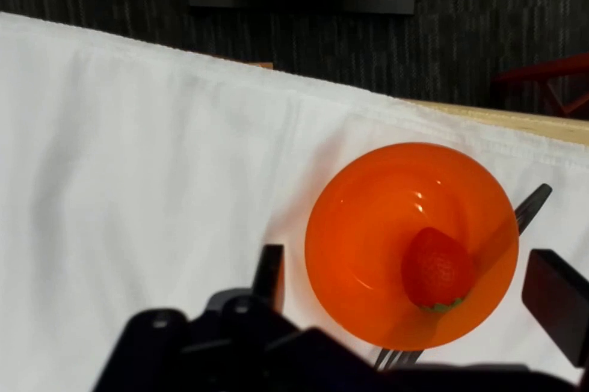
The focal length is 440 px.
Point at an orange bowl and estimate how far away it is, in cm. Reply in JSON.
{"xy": [357, 223], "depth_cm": 27.4}
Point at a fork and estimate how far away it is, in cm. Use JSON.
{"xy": [536, 204], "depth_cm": 28.8}
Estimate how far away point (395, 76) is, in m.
1.251
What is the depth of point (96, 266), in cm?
29.4
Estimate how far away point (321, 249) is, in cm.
27.1
